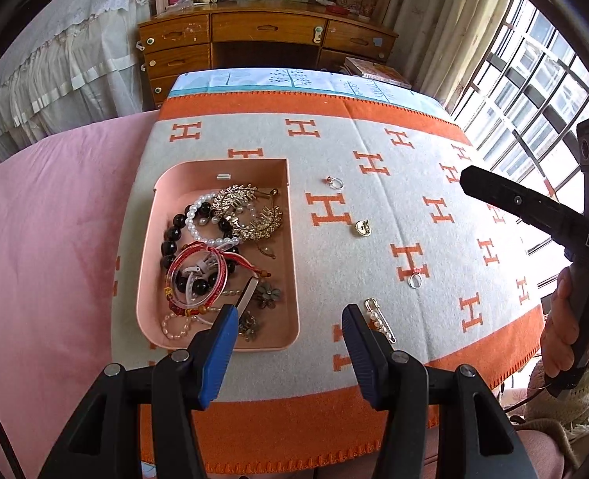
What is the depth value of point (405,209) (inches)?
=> About 11.4 inches from the camera.
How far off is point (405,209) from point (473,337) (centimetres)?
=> Roughly 19.3 centimetres.
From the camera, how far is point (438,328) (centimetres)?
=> It's roughly 22.3 centimetres from the lens.
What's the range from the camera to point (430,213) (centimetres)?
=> 29.6 centimetres, roughly.
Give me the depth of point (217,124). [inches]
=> The camera is 12.5 inches from point (217,124).
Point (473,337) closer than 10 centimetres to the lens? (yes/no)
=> no
